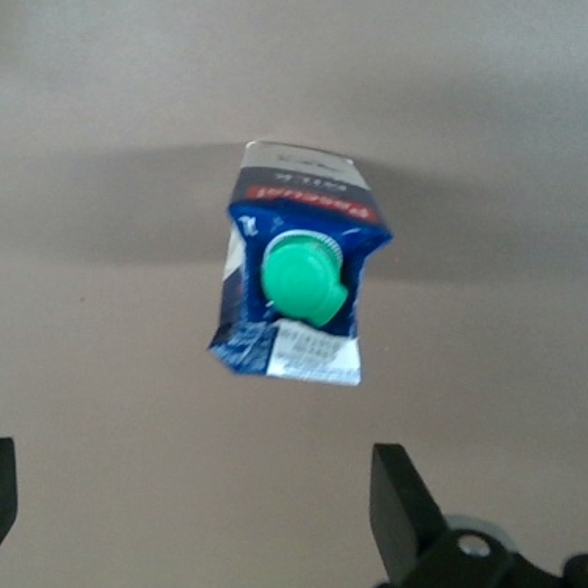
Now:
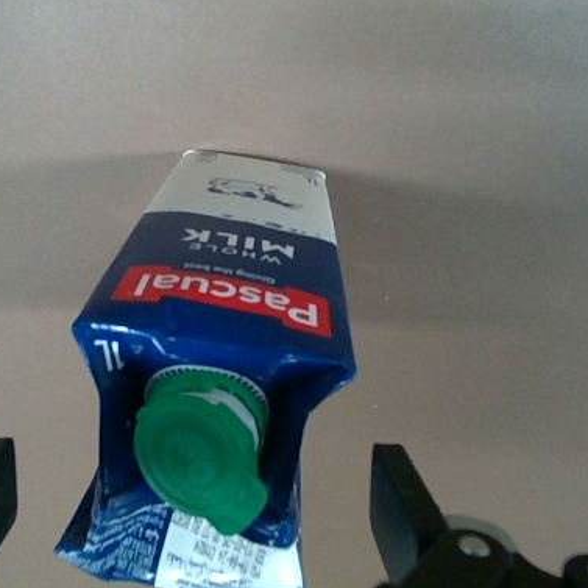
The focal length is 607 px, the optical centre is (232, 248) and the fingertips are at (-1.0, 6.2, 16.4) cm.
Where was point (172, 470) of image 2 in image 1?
[287, 288]
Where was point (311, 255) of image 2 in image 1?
[356, 191]
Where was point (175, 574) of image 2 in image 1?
[280, 365]
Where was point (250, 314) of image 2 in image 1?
[327, 209]
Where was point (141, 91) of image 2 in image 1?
[218, 97]
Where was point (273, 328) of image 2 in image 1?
[342, 215]
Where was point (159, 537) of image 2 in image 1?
[270, 344]
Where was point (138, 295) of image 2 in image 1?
[260, 197]
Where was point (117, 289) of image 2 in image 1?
[246, 194]
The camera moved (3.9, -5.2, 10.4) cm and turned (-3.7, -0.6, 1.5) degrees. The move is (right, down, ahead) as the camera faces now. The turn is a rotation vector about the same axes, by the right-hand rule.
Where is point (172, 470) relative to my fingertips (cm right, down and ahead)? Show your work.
In image 1: (287, 288)
Lens distortion: small
Corrected for the turn = (287, 288) rotated by (3.7, 0.6, -1.5) degrees = (294, 247)
Shift in y = 247 − 470 = -223 px
Pixels from centre = 247 − 248 = -1 px
Depth = (focal length × move down − pixels from centre × move ahead) ÷ shift = (607 × (-5.2) − (-1) × 10.4) ÷ (-223) = (-3156.4 − (-10.4)) ÷ (-223) = -3146 ÷ (-223) = 14.1 cm
Right of the camera = (x − centre x) × depth ÷ focal length = (172 − 232) × 14.1 ÷ 607 = -1.4 cm
Down from the camera = (y − centre y) × depth ÷ focal length = (470 − 248) × 14.1 ÷ 607 = 5.2 cm
From the fingertips = (right, down, depth) − fingertips = (-1.4, 5.2, 14.1) − (-1.0, 6.2, 16.4) = (-0.4, -1.0, -2.3) cm
Would closing now pinch that exact spot? maybe
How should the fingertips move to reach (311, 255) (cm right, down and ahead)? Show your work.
In image 1: (356, 191)
Lens distortion: small
Corrected for the turn = (356, 191) rotated by (3.7, 0.6, -1.5) degrees = (362, 148)
Shift in y = 148 − 255 = -107 px
Pixels from centre = 148 − 248 = -100 px
Depth = (focal length × move down − pixels from centre × move ahead) ÷ shift = (607 × (-5.2) − (-100) × 10.4) ÷ (-107) = (-3156.4 − (-1040)) ÷ (-107) = -2116.4 ÷ (-107) = 19.8 cm
Right of the camera = (x − centre x) × depth ÷ focal length = (311 − 232) × 19.8 ÷ 607 = 2.6 cm
Down from the camera = (y − centre y) × depth ÷ focal length = (255 − 248) × 19.8 ÷ 607 = 0.2 cm
From the fingertips = (right, down, depth) − fingertips = (2.6, 0.2, 19.8) − (-1.0, 6.2, 16.4) = (3.6, -6.0, 3.4) cm
Would closing now pinch that exact spot? no
